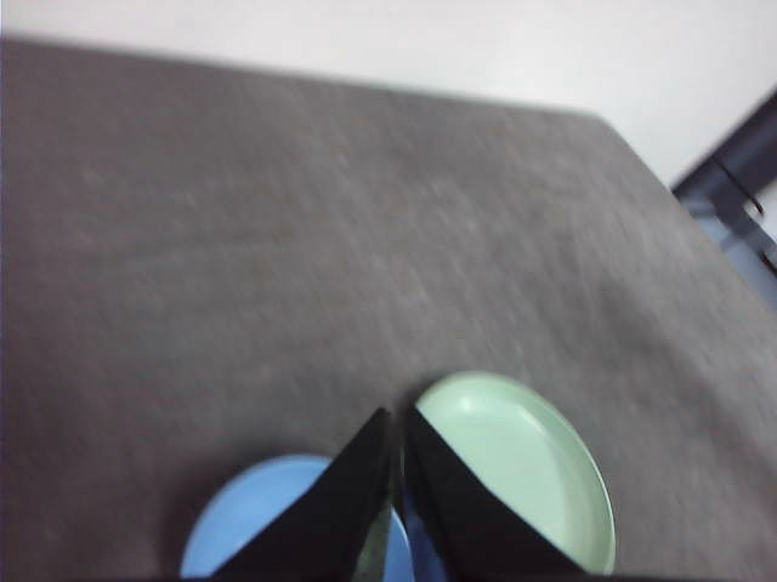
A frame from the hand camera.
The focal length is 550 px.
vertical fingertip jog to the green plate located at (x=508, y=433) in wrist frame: down 22.3 centimetres
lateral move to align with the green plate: right 9.8 centimetres
